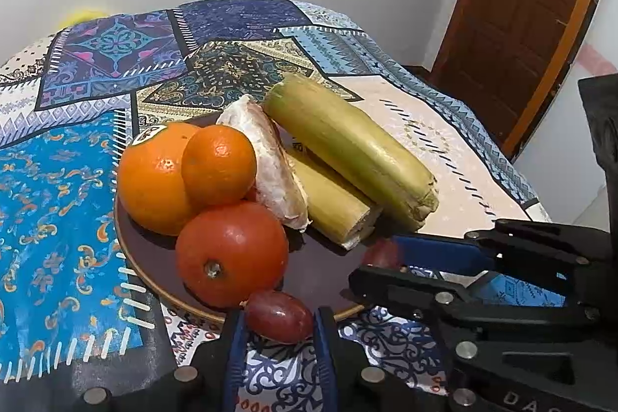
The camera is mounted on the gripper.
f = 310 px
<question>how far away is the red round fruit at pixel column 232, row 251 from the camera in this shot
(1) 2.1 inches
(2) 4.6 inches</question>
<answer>2</answer>
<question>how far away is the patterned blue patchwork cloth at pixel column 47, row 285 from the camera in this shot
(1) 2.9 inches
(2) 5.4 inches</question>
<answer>2</answer>
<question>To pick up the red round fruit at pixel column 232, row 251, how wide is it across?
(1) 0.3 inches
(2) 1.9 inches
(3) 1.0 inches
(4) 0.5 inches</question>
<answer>2</answer>
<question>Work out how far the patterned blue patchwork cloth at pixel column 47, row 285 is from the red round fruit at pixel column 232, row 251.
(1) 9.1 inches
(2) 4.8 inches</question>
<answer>2</answer>
